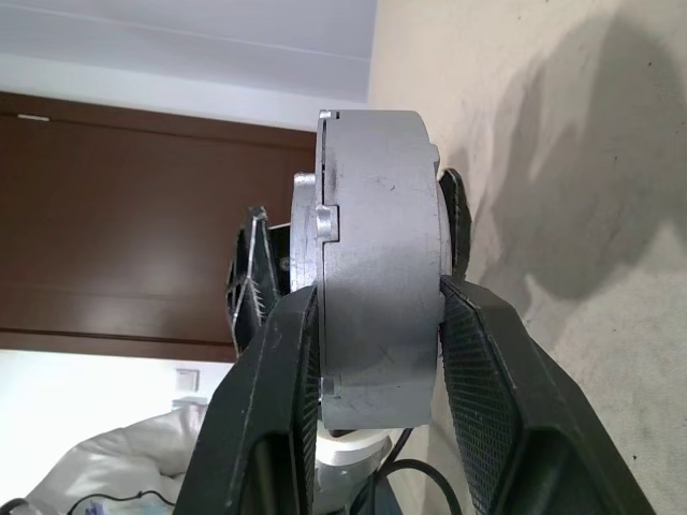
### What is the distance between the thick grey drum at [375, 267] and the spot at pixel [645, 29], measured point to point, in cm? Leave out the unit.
12

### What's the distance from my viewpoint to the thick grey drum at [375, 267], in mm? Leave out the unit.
91

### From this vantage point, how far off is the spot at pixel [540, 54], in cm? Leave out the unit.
19

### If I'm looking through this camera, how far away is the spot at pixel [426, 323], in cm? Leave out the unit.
9

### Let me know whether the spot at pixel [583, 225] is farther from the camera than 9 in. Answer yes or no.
no

